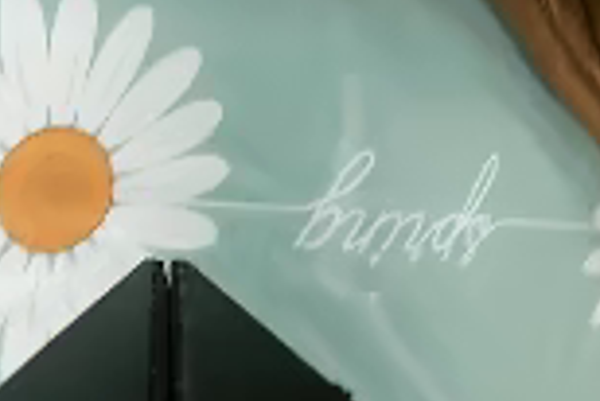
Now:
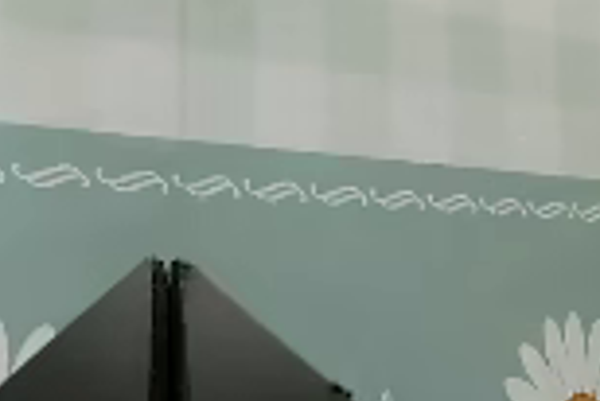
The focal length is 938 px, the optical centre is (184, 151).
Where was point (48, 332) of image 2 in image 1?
[146, 17]
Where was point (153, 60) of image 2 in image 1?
out of view
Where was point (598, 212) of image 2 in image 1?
out of view
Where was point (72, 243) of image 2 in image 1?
out of view
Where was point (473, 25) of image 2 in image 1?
out of view
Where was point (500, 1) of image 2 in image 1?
out of view
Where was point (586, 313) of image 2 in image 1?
out of view
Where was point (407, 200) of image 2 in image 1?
out of view
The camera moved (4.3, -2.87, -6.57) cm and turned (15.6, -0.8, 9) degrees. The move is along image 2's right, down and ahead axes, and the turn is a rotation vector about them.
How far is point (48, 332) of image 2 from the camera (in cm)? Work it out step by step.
Same point in image 1: (146, 17)
Lens distortion: small
Corrected for the turn = (146, 17) rotated by (-15.6, 0.8, -9) degrees = (159, 280)
Shift in x = 159 - 48 = 111 px
Pixels from centre = 159 - 184 = -25 px
Depth = (focal length * move right - pixels from centre * move ahead) / shift = (938 * 4.3 - (-25) * (-6.57)) / 111 = (4033.4 - 164.25) / 111 = 3869.15 / 111 = 34.9 cm
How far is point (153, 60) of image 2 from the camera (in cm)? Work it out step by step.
Same point in image 1: out of view, so can't triangulate
Estimated depth: about 38.8 cm
